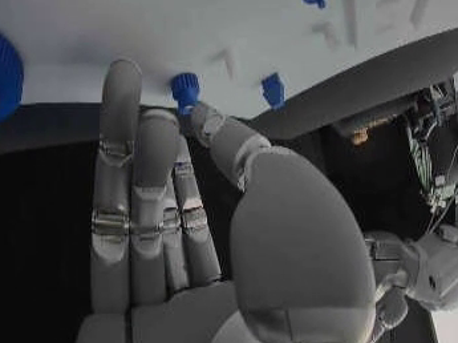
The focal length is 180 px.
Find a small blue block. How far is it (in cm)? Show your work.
Location: (186, 88)
Opposite edges: (173, 96), (199, 90)
Apparent size = √((199 − 173)² + (96 − 90)²) = 27 px
Real size ≈ 1.9 cm
Depth = focal length × real size ÷ apparent size = 180 × 1.9 ÷ 27 = 12.7 cm
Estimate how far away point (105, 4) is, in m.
0.052
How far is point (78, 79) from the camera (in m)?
0.083
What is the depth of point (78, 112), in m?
0.119
